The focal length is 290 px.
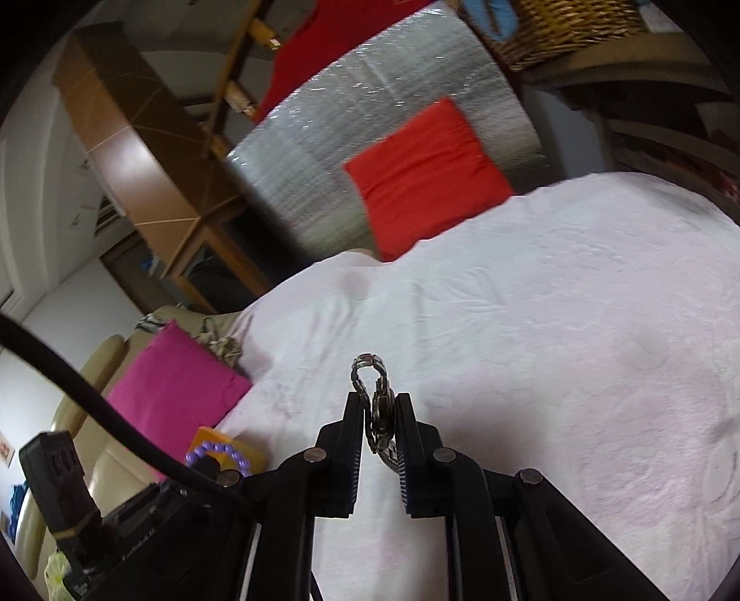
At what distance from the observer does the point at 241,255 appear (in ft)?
3.09

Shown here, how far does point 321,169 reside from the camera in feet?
2.83

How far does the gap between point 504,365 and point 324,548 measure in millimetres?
251

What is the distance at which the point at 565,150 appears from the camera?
0.64 metres

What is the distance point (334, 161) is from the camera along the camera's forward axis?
0.84 metres

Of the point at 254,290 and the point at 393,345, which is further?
the point at 254,290

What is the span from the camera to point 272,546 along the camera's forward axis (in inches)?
1.59

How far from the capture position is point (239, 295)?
1.05 metres

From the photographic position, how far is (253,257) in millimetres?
985

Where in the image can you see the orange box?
(250, 455)

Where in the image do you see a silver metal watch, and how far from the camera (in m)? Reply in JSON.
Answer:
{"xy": [377, 407], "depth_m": 0.109}

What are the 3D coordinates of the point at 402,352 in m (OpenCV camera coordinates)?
(0.035, 0.036, 0.364)

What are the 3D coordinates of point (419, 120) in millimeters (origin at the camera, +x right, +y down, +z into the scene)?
(133, -601, 670)

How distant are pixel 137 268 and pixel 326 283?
16.120 ft

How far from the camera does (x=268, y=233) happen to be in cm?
106.1

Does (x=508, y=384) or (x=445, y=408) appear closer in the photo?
(x=508, y=384)

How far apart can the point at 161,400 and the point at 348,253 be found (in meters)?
0.62

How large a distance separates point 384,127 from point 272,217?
55.1 cm

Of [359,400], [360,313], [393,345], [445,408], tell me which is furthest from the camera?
[360,313]
